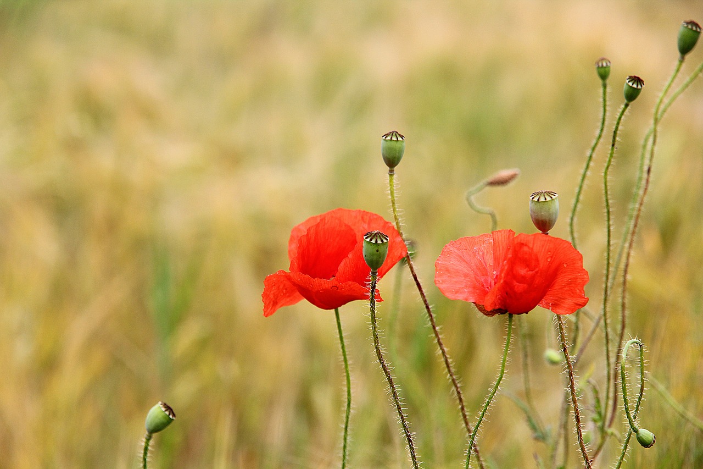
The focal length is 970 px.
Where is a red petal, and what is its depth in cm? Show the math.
Position in the image: (541, 276)
Endpoints: (496, 282), (585, 270)
Apparent size = √((585 - 496)² + (282 - 270)²) = 90 px
Physical size ≈ 3.4 cm
Depth = focal length · physical size / apparent size = 970 · 3.4 / 90 = 36.6 cm
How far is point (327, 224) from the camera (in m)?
0.402
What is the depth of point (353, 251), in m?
0.395
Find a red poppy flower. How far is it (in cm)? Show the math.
Position in the image: (513, 273)
Endpoints: (434, 266), (587, 279)
Apparent size = √((587 - 434)² + (279 - 266)²) = 154 px
Physical size ≈ 6.0 cm
Depth = focal length · physical size / apparent size = 970 · 6.0 / 154 = 37.8 cm
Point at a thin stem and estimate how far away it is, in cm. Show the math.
Position in the image: (633, 229)
Endpoints: (608, 423), (678, 60)
Apparent size = √((678 - 608)² + (423 - 60)²) = 370 px
Physical size ≈ 17.6 cm
Depth = focal length · physical size / apparent size = 970 · 17.6 / 370 = 46.1 cm
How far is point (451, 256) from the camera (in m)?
0.390
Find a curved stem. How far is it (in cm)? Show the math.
Position in the image: (609, 250)
Endpoints: (607, 406), (625, 102)
Apparent size = √((625 - 607)² + (406 - 102)²) = 305 px
Physical size ≈ 13.4 cm
Depth = focal length · physical size / apparent size = 970 · 13.4 / 305 = 42.6 cm
